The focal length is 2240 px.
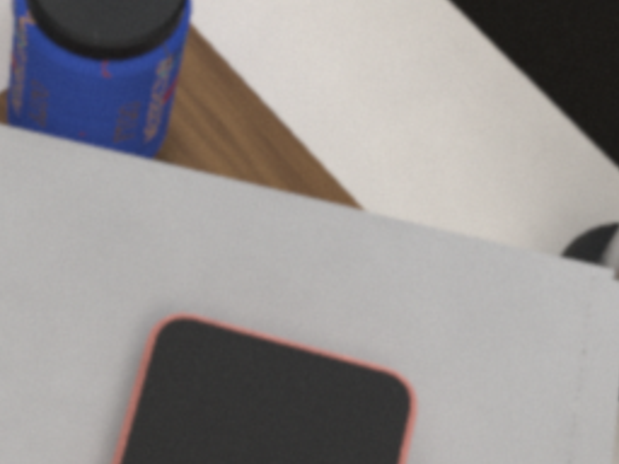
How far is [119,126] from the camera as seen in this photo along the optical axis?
3.066 ft

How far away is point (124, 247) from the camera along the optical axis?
0.627 meters

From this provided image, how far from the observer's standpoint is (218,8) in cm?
103.5

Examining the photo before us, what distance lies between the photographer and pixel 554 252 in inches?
39.55

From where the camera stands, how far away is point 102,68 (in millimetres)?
894

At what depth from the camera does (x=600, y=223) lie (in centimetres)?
101.5
